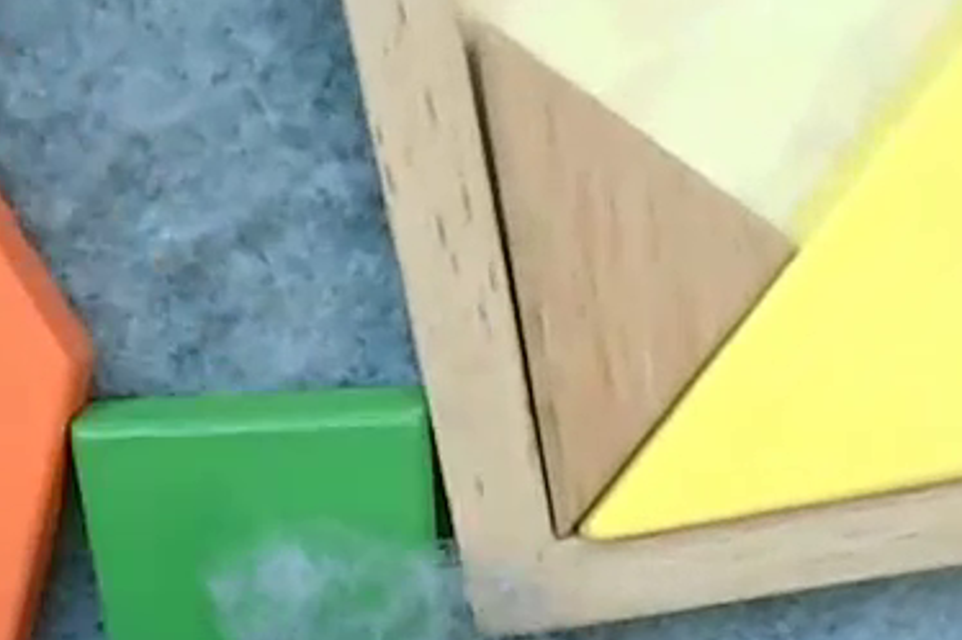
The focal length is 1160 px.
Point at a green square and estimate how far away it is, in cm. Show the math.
Pixel: (191, 481)
Edges: (95, 560), (432, 500)
Apparent span = sqrt((432 - 95)^2 + (560 - 500)^2) = 342 px
Physical span: about 3.5 cm
Depth = focal length * physical span / apparent span = 1160 * 3.5 / 342 = 11.9 cm
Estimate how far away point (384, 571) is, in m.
0.11
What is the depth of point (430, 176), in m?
0.10
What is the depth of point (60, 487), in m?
0.12
